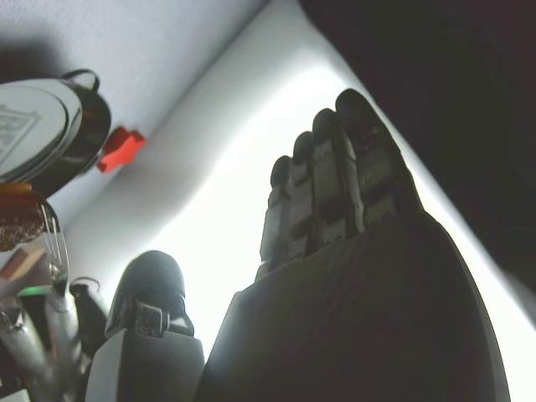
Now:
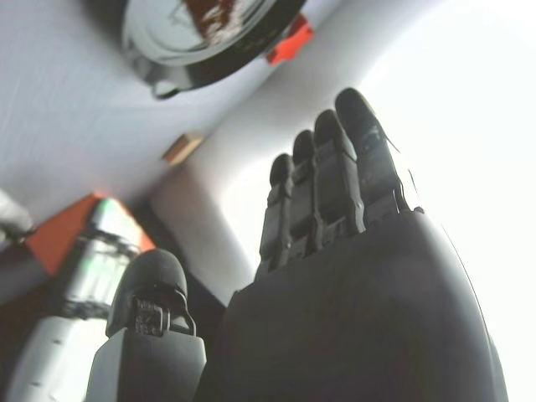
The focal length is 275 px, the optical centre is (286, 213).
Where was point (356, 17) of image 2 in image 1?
[190, 119]
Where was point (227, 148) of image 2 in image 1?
[86, 247]
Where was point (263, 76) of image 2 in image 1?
[108, 177]
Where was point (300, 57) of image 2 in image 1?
[145, 155]
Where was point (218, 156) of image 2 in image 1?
[77, 256]
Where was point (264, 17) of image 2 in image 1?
[69, 146]
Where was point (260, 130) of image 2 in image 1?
[118, 224]
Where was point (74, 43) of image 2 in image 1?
out of view
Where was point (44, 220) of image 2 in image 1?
out of view
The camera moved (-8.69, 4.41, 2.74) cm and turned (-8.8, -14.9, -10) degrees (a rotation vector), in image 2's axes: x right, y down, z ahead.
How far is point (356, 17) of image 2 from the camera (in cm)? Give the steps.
Match in image 1: (190, 119)
Lens distortion: small
Without the rotation = (190, 119) rotated by (8.8, 14.9, 10) degrees = (283, 65)
Disparity in x = 283 - 356 = -73 px
Pixels from centre = 283 - 286 = -3 px
Depth = (focal length * move right - pixels from centre * move ahead) / disparity = (275 * (-8.69) - (-3) * 2.74) / (-73) = (-2389.75 - (-8.22)) / (-73) = -2381.53 / (-73) = 32.6 cm
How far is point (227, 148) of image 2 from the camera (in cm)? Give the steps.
Match in image 1: (86, 247)
Lens distortion: small
Without the rotation = (86, 247) rotated by (8.8, 14.9, 10) degrees = (180, 178)
Disparity in x = 180 - 227 = -47 px
Pixels from centre = 180 - 286 = -106 px
Depth = (focal length * move right - pixels from centre * move ahead) / disparity = (275 * (-8.69) - (-106) * 2.74) / (-47) = (-2389.75 - (-290.44)) / (-47) = -2099.31 / (-47) = 44.7 cm
